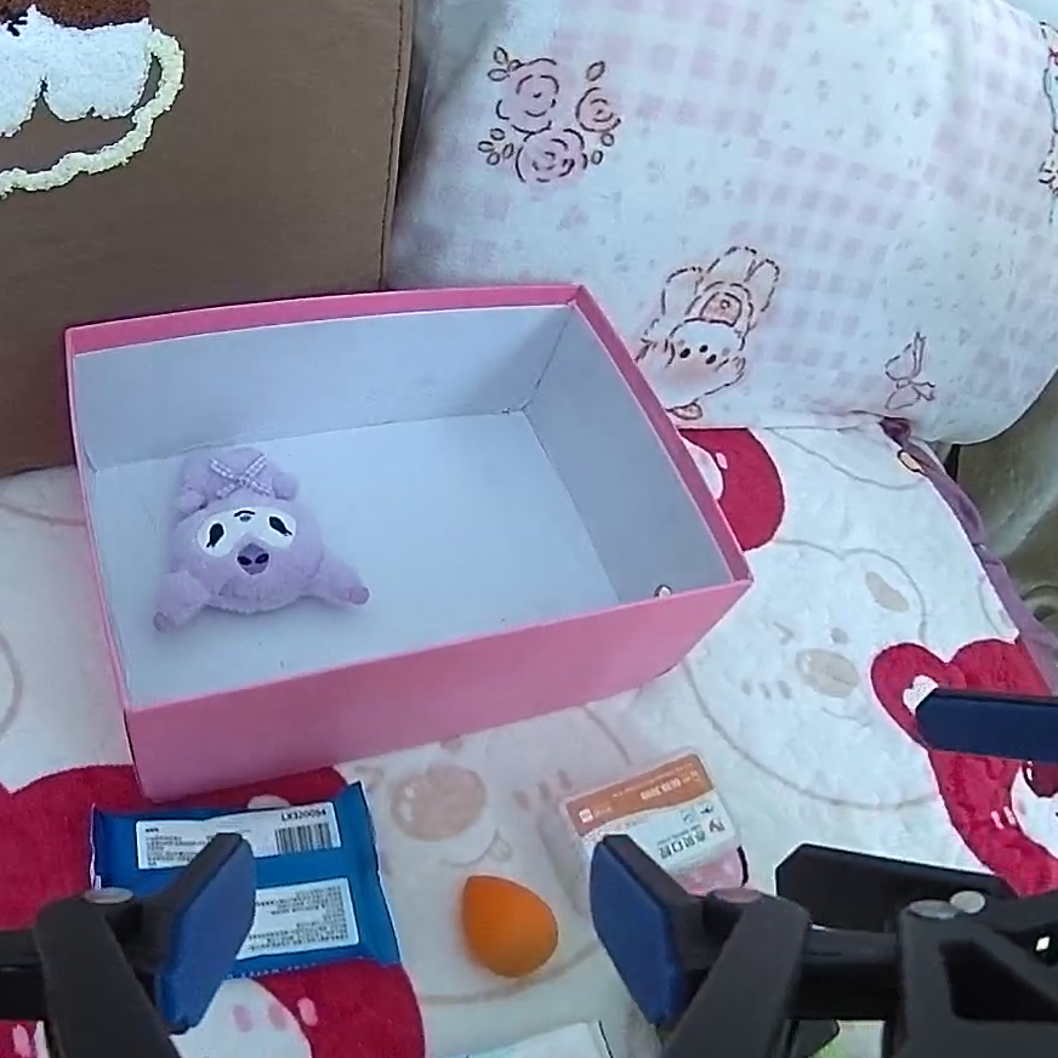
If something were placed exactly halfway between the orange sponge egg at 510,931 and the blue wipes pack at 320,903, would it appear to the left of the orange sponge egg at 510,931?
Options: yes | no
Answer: yes
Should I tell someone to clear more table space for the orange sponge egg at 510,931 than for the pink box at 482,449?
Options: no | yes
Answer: no
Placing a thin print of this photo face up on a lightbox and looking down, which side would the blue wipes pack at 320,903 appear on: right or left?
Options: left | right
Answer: left
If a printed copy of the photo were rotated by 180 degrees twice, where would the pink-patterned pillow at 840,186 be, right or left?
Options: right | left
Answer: right
